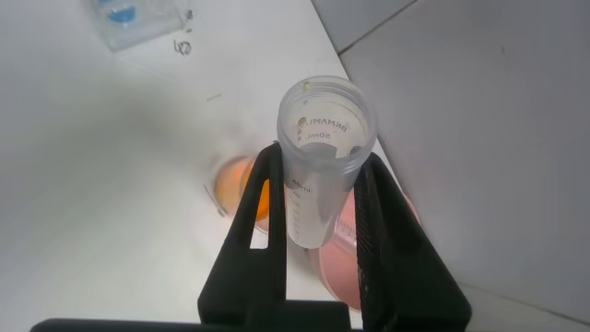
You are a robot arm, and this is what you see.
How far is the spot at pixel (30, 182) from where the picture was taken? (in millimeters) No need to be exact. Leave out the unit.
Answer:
266
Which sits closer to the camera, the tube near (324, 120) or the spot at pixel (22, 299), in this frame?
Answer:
tube near (324, 120)
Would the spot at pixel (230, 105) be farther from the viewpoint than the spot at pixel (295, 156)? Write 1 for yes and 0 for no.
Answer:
1
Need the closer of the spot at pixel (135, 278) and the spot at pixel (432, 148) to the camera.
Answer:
spot at pixel (135, 278)
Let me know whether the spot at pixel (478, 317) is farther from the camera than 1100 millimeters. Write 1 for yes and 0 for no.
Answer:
0
